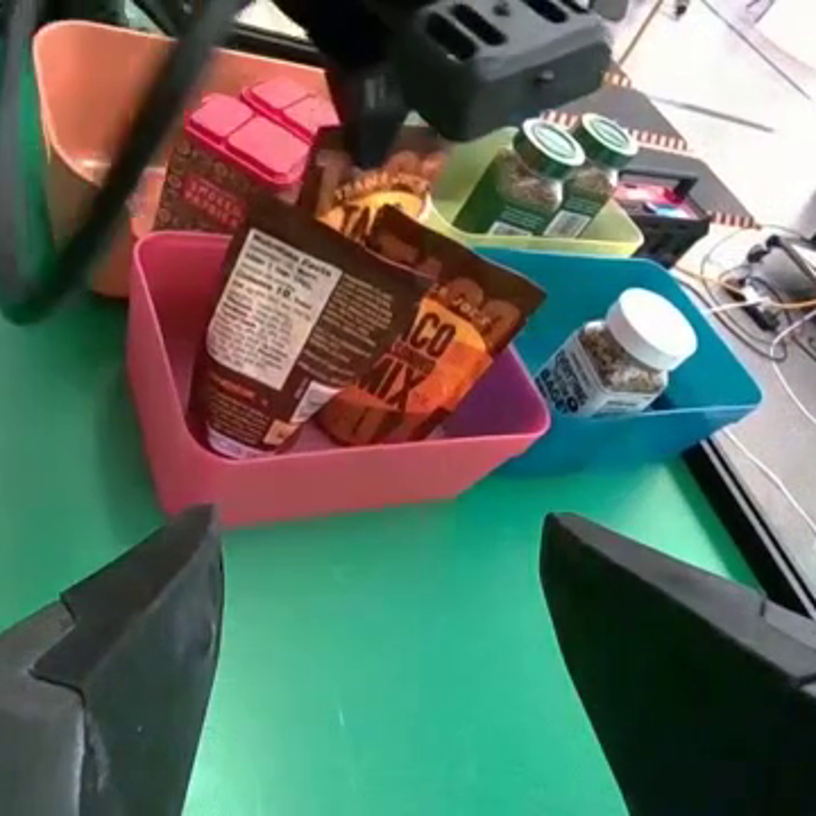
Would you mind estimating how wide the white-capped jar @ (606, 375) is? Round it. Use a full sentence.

The estimated width of the white-capped jar @ (606, 375) is 5 cm.

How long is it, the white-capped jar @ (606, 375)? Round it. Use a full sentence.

The span of the white-capped jar @ (606, 375) along its longest direction is 8 cm.

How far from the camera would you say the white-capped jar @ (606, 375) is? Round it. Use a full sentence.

From the lens, the white-capped jar @ (606, 375) is about 37 cm away.

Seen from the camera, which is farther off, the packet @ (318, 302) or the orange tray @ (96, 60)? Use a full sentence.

Given the packet @ (318, 302) and the orange tray @ (96, 60), the farther one from the lens is the orange tray.

